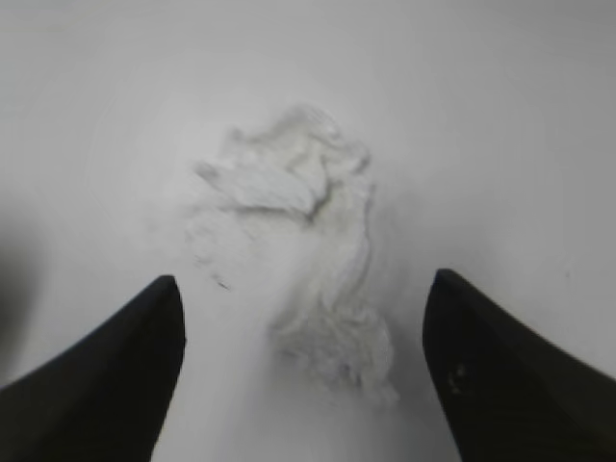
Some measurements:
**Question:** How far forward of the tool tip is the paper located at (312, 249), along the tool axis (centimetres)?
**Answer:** about 11.0 centimetres

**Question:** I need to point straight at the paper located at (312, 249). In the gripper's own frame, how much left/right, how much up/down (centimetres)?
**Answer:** right by 0.5 centimetres and down by 4.2 centimetres

